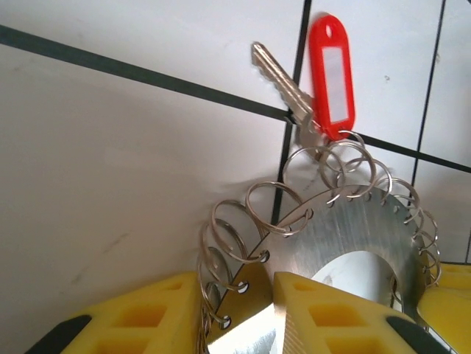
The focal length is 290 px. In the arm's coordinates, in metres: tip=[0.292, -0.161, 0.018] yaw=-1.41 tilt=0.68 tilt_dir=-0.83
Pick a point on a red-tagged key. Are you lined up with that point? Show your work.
Red-tagged key: pixel (334, 107)
Where the gripper would land if it went straight down: (236, 283)
Error right in the image ≈ 0.051 m
Error up in the image ≈ 0.060 m
Image right, in the arm's axes = (cos(yaw), sin(yaw)) = (cos(-1.41), sin(-1.41)) = (0.160, -0.987)
Image up, in the arm's axes = (-sin(yaw), cos(yaw)) = (0.987, 0.160)
Move = error right × image right + error up × image up = 0.051 × (0.160, -0.987) + 0.060 × (0.987, 0.160) = (0.067, -0.041) m
New position = tip + move = (0.292, -0.161) + (0.067, -0.041) = (0.359, -0.202) m
Length of the move = √(0.067² + (-0.041)²) = 0.079 m
Lined up (within 0.02 m)? 0.079 ≥ 0.02, so no
